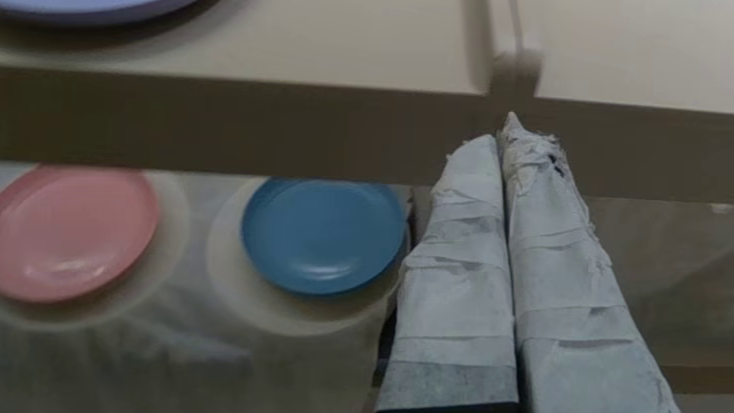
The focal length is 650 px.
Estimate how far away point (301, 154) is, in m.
0.41
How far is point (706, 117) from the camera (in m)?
0.40
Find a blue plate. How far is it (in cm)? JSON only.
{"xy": [323, 227], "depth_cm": 80.3}
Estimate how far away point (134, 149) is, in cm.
39.9
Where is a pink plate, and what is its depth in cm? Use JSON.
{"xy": [66, 227], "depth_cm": 75.9}
